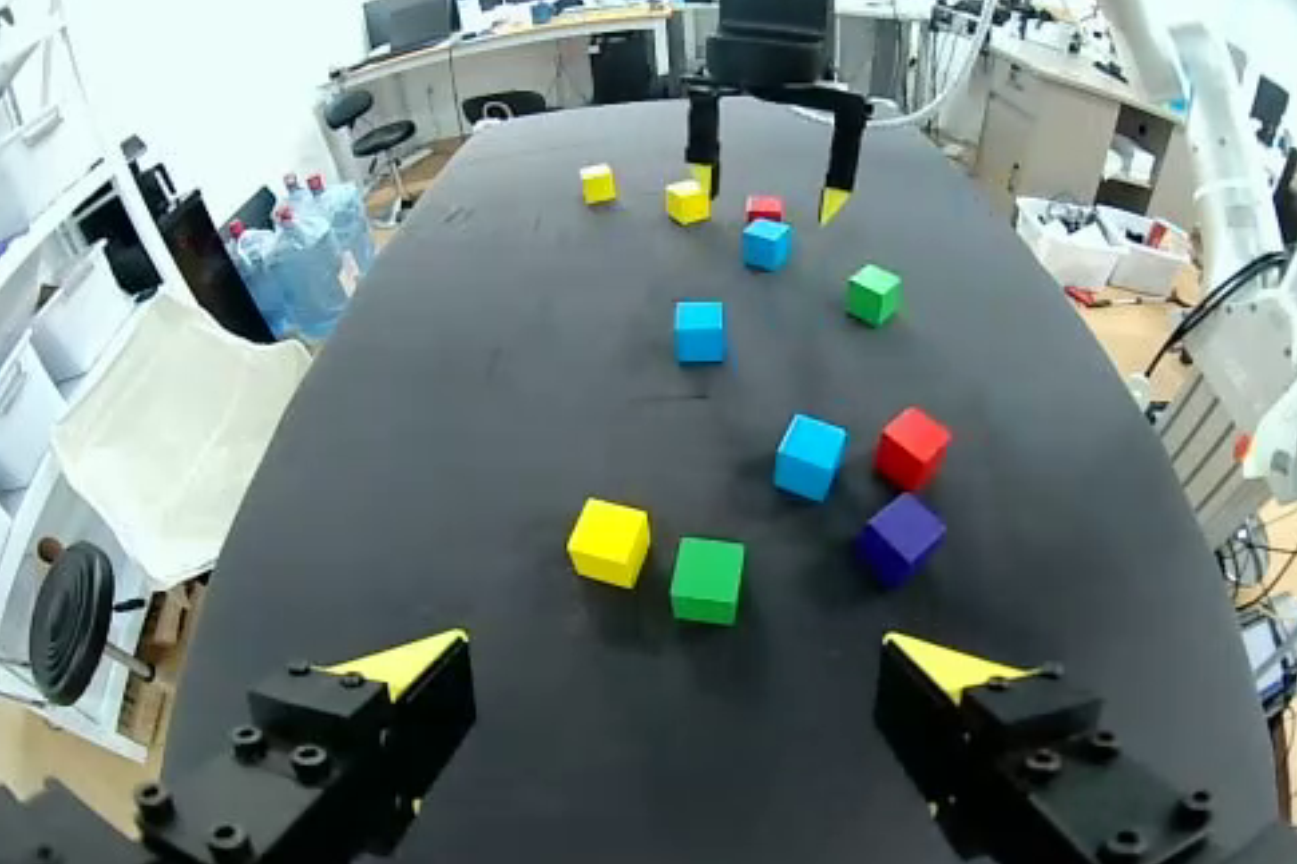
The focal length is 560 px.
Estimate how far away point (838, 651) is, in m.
0.247
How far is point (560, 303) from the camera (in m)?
0.437
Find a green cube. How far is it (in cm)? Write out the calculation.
Pixel: (710, 565)
Endpoints: (701, 622), (711, 540)
Size in the image = sqrt((711 - 701)^2 + (622 - 540)^2) = 83 px
Actual size ≈ 3.9 cm
Depth = focal length * actual size / size in the image = 560 * 3.9 / 83 = 26.3 cm
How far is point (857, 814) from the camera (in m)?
0.195
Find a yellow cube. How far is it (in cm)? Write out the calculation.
Pixel: (608, 544)
Endpoints: (573, 532), (645, 553)
Size in the image = sqrt((645 - 573)^2 + (553 - 532)^2) = 75 px
Actual size ≈ 3.6 cm
Depth = focal length * actual size / size in the image = 560 * 3.6 / 75 = 26.9 cm
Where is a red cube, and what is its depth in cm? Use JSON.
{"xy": [910, 445], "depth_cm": 28.6}
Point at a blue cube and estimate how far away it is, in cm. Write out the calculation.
Pixel: (811, 453)
Endpoints: (794, 494), (822, 421)
Size in the image = sqrt((822 - 794)^2 + (494 - 421)^2) = 78 px
Actual size ≈ 4.2 cm
Depth = focal length * actual size / size in the image = 560 * 4.2 / 78 = 30.2 cm
